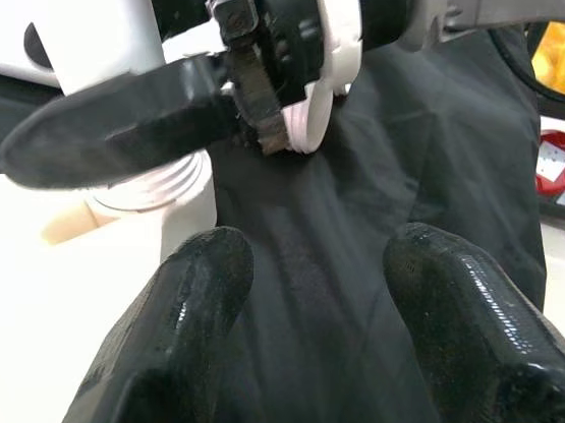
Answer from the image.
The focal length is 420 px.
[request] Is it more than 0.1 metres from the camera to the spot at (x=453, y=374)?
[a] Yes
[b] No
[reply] b
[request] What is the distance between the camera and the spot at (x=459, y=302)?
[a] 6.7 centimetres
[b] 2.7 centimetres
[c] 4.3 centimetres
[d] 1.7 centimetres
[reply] a
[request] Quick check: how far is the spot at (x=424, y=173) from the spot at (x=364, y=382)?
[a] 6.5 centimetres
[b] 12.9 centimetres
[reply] b
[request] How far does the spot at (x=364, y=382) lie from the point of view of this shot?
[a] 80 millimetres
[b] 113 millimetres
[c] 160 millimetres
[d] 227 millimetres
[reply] c
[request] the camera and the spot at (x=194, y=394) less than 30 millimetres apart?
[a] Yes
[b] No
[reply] b
